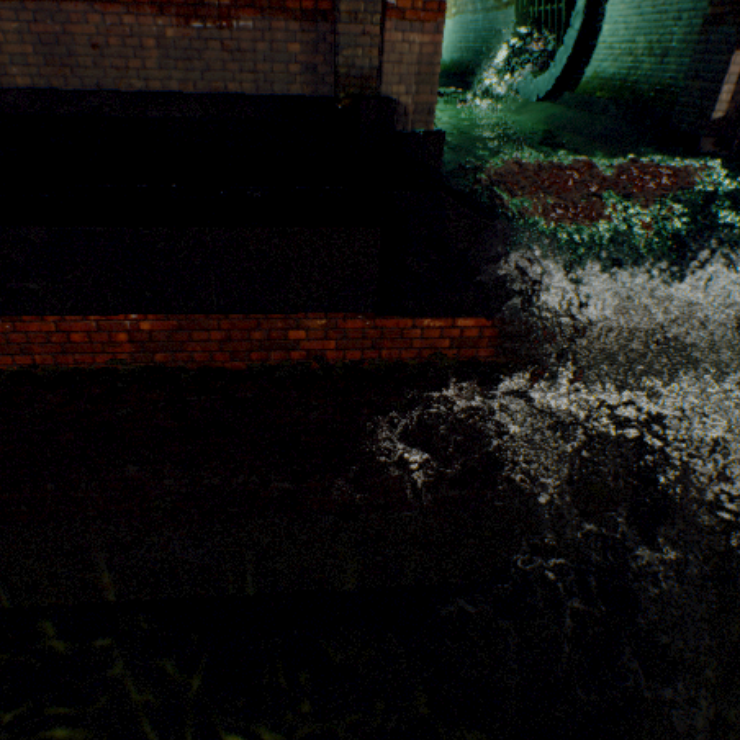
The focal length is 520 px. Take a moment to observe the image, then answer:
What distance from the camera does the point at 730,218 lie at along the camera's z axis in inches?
193

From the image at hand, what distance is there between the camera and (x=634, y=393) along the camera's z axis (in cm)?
534

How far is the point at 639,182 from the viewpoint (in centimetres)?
612

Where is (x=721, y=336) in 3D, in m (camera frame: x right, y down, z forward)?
(3.29, -0.33, 5.09)

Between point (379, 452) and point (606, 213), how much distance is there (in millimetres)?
3341

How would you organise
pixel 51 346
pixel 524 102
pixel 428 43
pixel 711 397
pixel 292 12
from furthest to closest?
1. pixel 524 102
2. pixel 428 43
3. pixel 292 12
4. pixel 711 397
5. pixel 51 346

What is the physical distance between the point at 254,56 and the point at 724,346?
17.6 ft

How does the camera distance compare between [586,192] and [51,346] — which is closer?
[51,346]

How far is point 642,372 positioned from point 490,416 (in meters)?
1.57

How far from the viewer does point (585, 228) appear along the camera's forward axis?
514 centimetres

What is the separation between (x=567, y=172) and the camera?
6.98m

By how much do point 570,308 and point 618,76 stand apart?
6.75 meters

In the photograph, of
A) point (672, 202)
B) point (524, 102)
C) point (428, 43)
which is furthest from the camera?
point (524, 102)

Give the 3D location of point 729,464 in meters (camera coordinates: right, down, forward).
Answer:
(3.76, 0.97, 5.77)

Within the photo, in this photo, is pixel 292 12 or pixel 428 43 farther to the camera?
pixel 428 43

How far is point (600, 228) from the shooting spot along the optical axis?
517 centimetres

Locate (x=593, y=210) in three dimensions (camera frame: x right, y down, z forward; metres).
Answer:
(2.27, -1.65, 5.42)

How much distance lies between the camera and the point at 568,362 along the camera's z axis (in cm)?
473

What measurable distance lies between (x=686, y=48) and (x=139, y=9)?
711 cm

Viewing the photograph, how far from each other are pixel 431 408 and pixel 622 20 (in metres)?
8.02

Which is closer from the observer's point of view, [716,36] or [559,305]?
[559,305]

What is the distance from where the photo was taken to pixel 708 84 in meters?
6.06

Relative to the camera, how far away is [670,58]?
24.9ft
